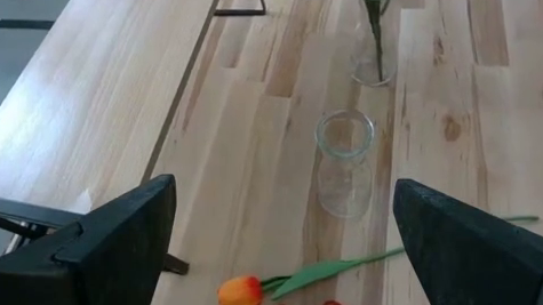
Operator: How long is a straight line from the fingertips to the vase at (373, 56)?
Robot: About 0.441 metres.
